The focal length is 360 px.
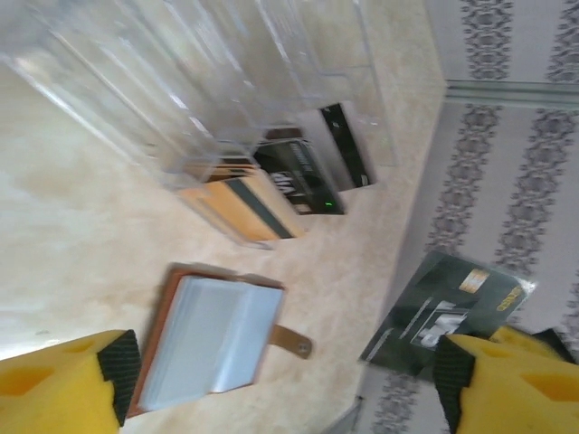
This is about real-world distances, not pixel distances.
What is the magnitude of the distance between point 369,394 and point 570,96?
735 millimetres

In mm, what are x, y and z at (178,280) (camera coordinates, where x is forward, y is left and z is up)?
(242, 71, -41)

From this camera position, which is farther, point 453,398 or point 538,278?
point 538,278

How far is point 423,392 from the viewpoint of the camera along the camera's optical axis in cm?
74.7

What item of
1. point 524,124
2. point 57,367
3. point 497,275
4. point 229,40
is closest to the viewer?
point 57,367

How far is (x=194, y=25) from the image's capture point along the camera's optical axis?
210 mm

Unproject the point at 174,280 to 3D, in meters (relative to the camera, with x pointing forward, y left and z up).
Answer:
(0.240, 0.074, -0.041)

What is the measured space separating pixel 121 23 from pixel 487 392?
0.208 m

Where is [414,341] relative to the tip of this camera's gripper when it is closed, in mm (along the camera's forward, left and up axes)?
(96, -70, -31)

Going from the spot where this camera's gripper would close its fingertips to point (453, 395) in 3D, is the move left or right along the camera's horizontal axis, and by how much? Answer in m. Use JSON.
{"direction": "right", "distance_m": 0.040}

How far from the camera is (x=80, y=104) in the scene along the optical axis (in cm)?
16.9

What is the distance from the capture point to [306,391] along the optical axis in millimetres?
505

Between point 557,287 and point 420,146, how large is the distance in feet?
1.209

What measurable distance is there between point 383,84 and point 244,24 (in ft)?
0.895

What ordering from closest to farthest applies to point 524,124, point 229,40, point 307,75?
point 229,40 → point 307,75 → point 524,124

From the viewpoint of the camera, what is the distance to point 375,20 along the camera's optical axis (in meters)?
0.400

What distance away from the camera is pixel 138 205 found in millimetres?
209

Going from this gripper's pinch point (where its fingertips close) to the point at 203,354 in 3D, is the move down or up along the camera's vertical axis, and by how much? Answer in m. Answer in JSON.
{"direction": "down", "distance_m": 0.071}

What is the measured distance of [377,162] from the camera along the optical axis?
514 millimetres

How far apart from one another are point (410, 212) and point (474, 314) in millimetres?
600

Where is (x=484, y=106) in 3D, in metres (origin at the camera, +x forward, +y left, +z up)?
(0.766, -0.437, 0.247)

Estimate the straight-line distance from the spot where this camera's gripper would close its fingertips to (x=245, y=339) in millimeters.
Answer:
241

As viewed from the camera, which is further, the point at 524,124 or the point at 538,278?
the point at 524,124

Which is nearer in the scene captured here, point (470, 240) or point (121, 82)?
point (121, 82)

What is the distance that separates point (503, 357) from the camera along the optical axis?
0.075 metres

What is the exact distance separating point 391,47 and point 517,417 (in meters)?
0.477

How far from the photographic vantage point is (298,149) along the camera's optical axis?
0.209 metres
